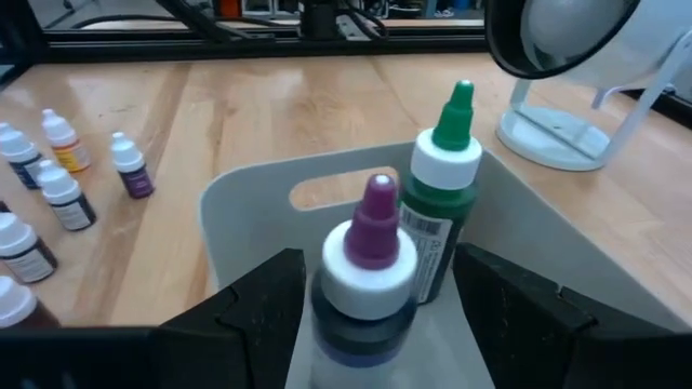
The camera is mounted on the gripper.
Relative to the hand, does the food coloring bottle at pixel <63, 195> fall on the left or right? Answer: Hmm, left.
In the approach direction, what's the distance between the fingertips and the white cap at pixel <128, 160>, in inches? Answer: Around 5.2 inches to go.
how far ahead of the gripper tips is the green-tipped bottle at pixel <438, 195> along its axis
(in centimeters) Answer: 3.9 centimeters from the fingertips.
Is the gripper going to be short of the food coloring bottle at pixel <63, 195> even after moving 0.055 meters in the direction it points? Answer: Yes.
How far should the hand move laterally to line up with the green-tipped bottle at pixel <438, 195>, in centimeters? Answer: Looks like 2.6 centimeters right.
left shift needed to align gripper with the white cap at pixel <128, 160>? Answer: Yes.
